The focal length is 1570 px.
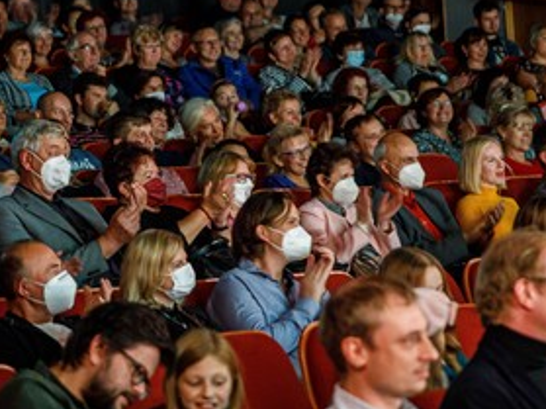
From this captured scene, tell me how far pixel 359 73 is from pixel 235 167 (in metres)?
2.72

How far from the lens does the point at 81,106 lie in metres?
6.11

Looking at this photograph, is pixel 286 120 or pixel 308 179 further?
pixel 286 120

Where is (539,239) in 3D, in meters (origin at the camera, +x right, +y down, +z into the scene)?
(0.44, 0.06, 2.66)

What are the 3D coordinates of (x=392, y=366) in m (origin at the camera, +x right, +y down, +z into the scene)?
(0.17, 0.23, 2.25)

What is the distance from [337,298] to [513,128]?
3689 mm

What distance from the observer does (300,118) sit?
6.04 m

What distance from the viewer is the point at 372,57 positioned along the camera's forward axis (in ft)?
27.4

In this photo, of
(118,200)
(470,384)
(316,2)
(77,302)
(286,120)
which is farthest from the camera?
(316,2)

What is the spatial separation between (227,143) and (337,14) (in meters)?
3.69

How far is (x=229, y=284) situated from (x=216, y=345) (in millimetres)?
943

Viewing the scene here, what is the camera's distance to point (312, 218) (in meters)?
4.33

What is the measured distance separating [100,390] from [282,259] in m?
1.20

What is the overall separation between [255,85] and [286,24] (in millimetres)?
1208

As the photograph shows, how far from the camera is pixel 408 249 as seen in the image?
10.7ft

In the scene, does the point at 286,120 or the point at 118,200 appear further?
the point at 286,120

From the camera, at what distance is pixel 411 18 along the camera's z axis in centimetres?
874

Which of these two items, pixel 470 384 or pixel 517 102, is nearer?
pixel 470 384

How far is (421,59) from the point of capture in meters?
7.63

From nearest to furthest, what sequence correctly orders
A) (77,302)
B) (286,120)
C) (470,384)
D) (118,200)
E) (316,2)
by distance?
(470,384), (77,302), (118,200), (286,120), (316,2)

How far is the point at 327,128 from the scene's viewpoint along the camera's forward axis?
6.15 meters

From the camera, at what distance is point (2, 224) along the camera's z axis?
160 inches

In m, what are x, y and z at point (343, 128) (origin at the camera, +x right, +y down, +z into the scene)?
(0.26, -0.29, 5.91)
